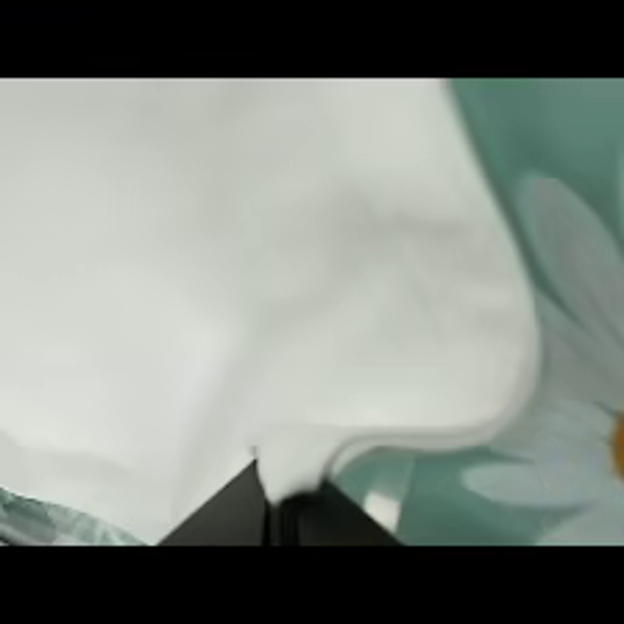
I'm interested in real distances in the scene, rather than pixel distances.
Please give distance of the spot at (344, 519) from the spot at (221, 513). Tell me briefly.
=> 1.1 in
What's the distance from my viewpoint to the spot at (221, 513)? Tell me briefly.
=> About 5.7 in from the camera.
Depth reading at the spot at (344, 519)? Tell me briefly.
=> 5.6 in or so.
